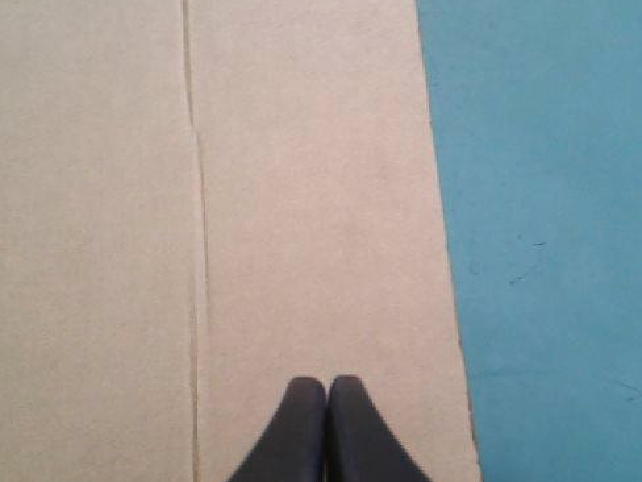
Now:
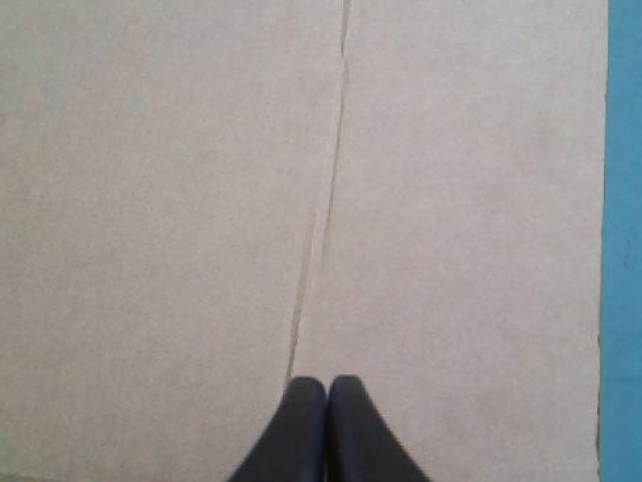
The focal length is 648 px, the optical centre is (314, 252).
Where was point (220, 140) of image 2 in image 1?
[94, 227]
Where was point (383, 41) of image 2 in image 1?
[228, 107]
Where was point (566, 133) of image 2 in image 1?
[402, 163]
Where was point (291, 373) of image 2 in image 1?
[196, 431]
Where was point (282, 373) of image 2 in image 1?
[188, 433]
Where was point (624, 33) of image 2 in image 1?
[438, 62]
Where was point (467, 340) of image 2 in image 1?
[347, 367]
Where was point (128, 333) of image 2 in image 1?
[40, 427]
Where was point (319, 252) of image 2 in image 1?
[203, 314]
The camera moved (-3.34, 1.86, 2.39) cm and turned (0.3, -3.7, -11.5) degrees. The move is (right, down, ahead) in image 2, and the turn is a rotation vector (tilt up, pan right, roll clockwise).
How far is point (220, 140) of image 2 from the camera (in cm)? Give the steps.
In image 1: (94, 227)
Lens distortion: small
With the camera's turn undone = (94, 227) rotated by (-0.3, 3.7, 11.5) degrees = (148, 192)
Disparity in x = 148 - 220 = -72 px
Pixels from centre = 148 - 314 = -166 px
Depth = (focal length · move right - pixels from centre · move ahead) / disparity = (648 · (-3.34) - (-166) · 2.39) / (-72) = (-2164.32 - (-396.74)) / (-72) = -1767.58 / (-72) = 24.5 cm
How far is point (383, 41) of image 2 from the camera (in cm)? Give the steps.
In image 1: (228, 107)
Lens distortion: small
With the camera's turn undone = (228, 107) rotated by (-0.3, 3.7, 11.5) degrees = (300, 101)
Disparity in x = 300 - 383 = -83 px
Pixels from centre = 300 - 314 = -14 px
Depth = (focal length · move right - pixels from centre · move ahead) / disparity = (648 · (-3.34) - (-14) · 2.39) / (-83) = (-2164.32 - (-33.46)) / (-83) = -2130.86 / (-83) = 25.7 cm
